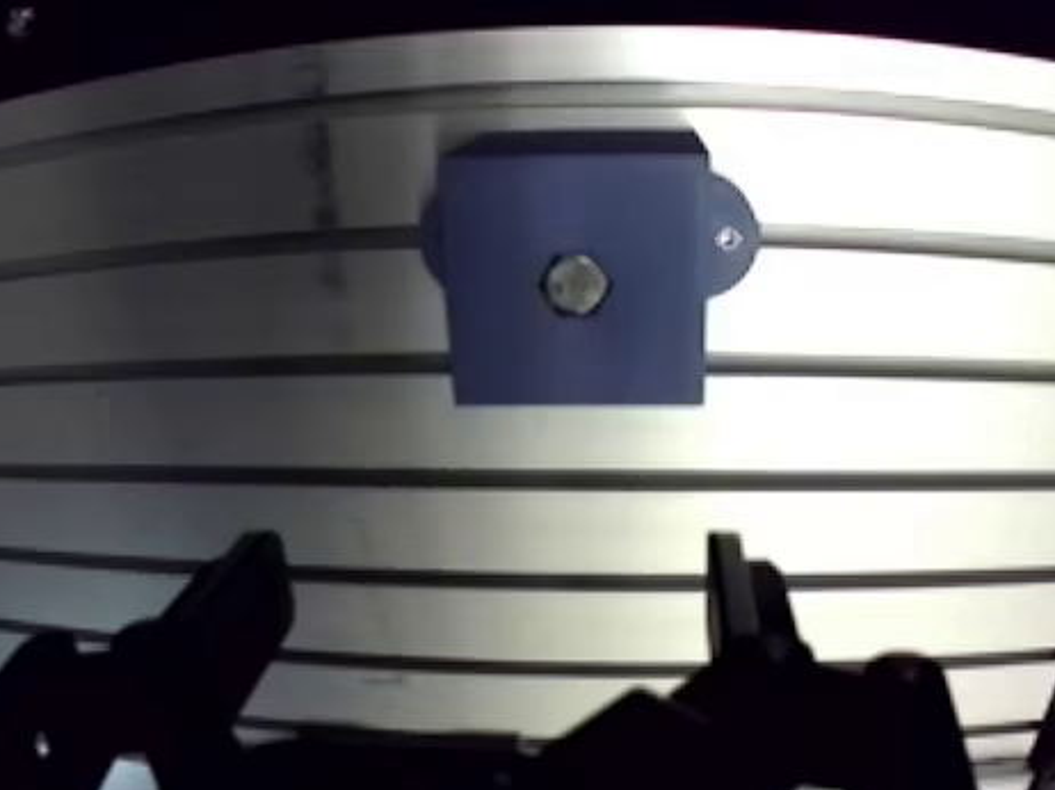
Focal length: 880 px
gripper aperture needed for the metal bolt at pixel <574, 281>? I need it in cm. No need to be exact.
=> 2 cm or so.
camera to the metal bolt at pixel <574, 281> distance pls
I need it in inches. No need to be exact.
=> Somewhere near 10 in.
